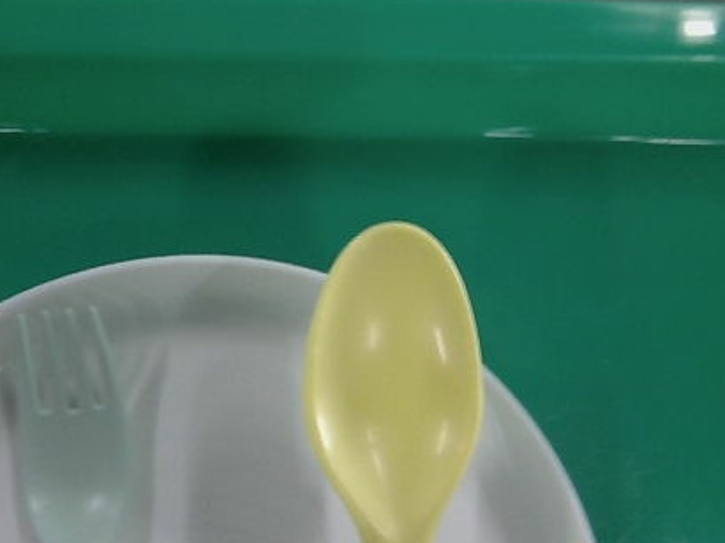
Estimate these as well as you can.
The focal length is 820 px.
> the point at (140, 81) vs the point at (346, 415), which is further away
the point at (140, 81)
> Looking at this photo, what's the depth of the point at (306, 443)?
19.5 cm
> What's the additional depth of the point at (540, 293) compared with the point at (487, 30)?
3.1 cm
